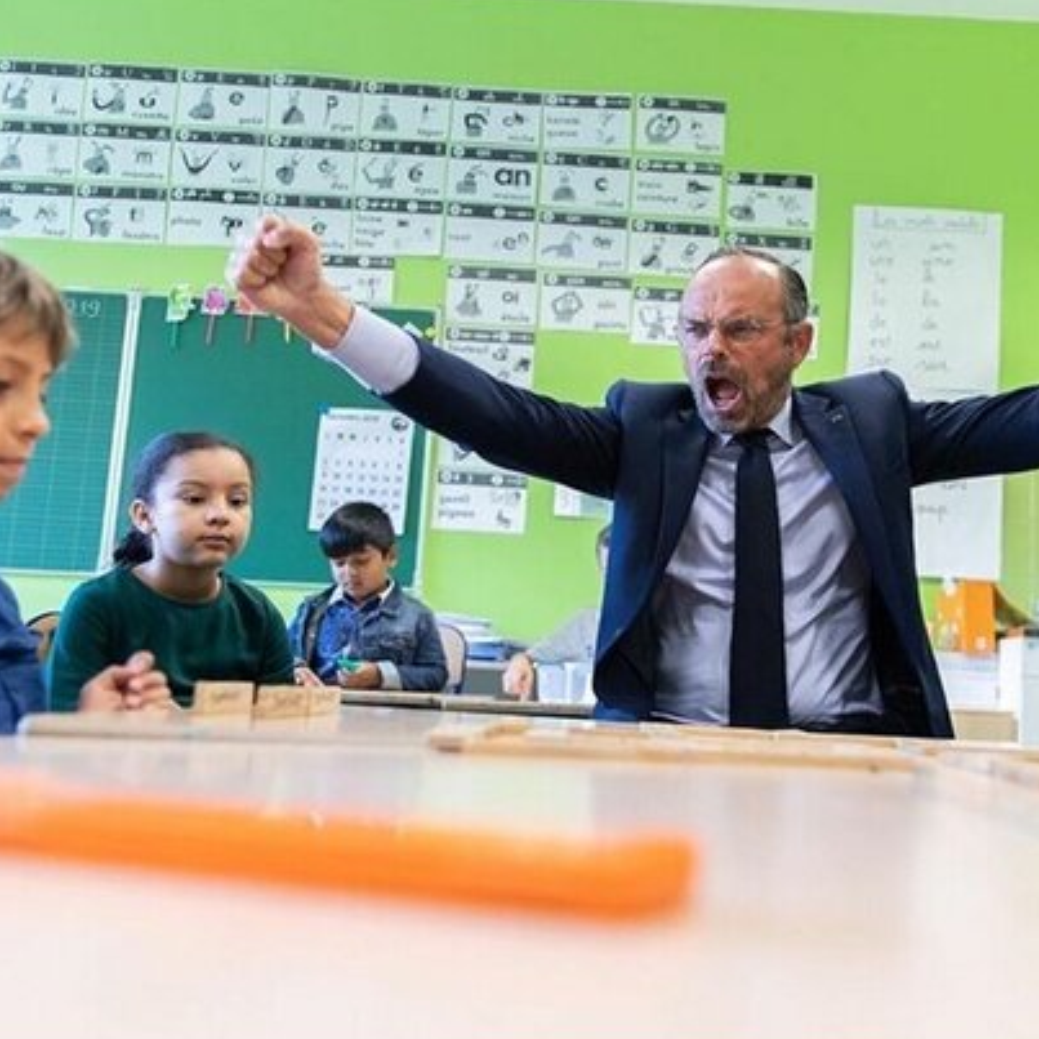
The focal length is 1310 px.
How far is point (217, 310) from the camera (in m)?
4.078
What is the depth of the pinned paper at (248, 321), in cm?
407.0
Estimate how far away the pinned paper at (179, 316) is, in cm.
407.0
